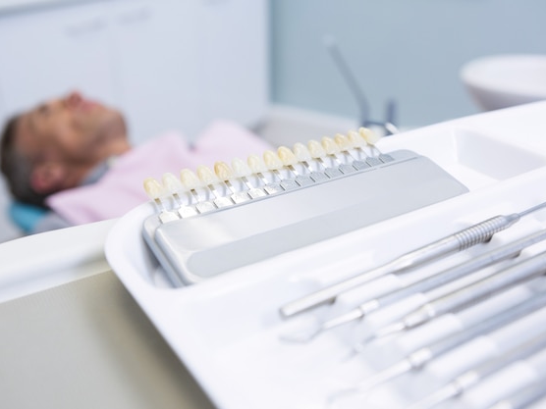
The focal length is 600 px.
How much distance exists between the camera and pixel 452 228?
0.39 meters

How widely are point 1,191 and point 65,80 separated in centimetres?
39

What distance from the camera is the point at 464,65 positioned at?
1955mm

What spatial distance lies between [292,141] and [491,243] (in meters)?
2.16

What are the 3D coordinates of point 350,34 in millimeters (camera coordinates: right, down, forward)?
(285, -628, 2209)

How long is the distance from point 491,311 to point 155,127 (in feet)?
6.48

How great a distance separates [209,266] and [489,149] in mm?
290

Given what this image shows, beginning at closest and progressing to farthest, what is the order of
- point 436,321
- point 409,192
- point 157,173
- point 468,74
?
point 436,321 < point 409,192 < point 468,74 < point 157,173

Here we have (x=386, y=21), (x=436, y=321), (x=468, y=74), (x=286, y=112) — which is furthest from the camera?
(x=286, y=112)

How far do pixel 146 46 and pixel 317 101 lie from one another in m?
0.72

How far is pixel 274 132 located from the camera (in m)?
2.61

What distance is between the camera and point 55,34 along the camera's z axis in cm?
180

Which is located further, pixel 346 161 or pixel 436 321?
pixel 346 161

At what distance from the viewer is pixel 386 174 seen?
42 centimetres

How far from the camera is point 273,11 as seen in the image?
7.96ft

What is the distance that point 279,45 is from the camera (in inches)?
97.2

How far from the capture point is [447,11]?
1.93m

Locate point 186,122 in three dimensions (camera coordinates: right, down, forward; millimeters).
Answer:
(-334, -317, 2295)

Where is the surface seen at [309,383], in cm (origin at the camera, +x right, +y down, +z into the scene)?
(2, 9, 30)

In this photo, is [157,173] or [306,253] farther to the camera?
[157,173]

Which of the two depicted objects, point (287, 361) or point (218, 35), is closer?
point (287, 361)

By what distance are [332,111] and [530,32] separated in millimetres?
812

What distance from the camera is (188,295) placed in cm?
31
